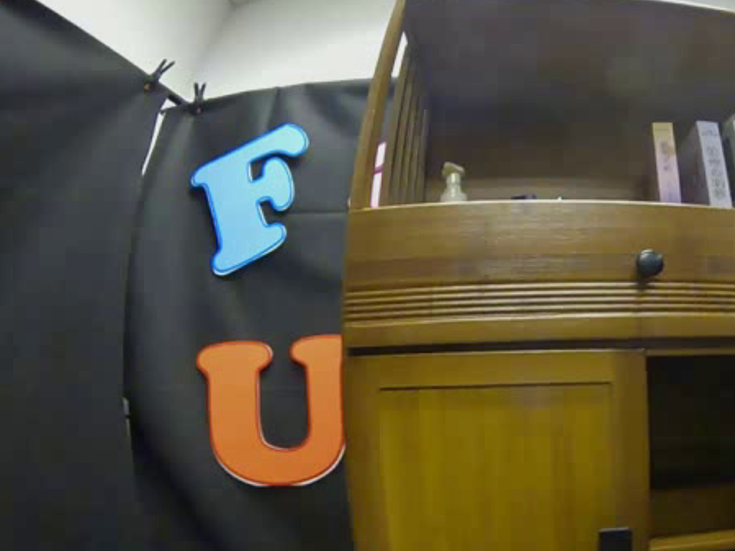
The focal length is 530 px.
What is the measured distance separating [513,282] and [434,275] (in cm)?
6.9

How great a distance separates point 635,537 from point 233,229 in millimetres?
928

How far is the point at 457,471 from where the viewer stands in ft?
1.322

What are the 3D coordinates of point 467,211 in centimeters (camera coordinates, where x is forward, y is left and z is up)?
(47.2, -8.7, 6.6)

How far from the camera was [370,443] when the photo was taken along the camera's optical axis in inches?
16.88

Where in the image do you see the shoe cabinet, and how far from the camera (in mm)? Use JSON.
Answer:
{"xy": [606, 298], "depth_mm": 410}

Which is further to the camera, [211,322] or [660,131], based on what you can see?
[211,322]

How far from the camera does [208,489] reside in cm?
89.6

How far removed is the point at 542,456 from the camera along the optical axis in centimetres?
38.7

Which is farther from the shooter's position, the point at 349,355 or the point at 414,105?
the point at 414,105

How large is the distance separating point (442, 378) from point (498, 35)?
565 millimetres

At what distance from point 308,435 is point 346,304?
20.36 inches

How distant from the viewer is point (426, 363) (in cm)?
43.3

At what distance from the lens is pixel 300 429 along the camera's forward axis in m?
0.899

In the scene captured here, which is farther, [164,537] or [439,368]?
[164,537]

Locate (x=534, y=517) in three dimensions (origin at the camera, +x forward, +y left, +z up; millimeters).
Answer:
(374, -130, -228)

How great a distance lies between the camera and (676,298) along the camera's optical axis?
0.393 meters

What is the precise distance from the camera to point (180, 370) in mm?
965
